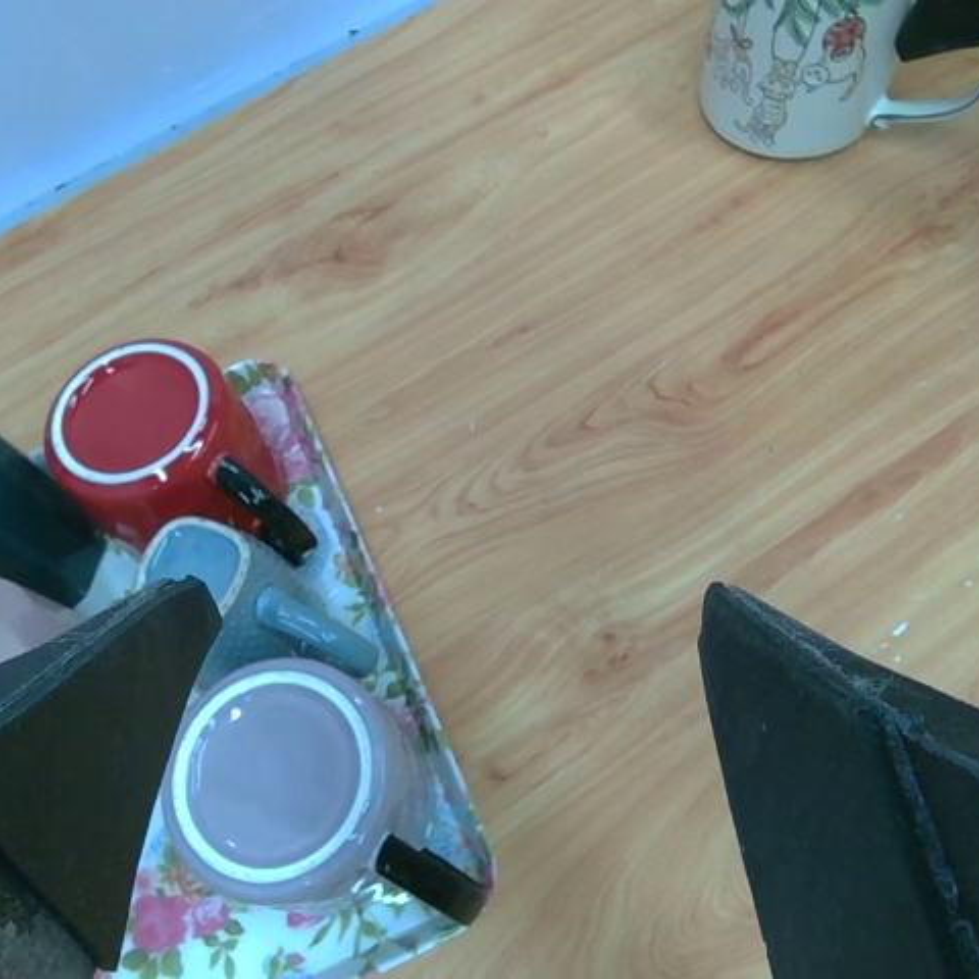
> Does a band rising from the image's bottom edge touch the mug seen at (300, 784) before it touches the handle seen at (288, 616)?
yes
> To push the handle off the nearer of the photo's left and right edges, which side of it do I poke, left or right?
right
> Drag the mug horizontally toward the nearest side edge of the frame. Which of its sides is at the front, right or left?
left
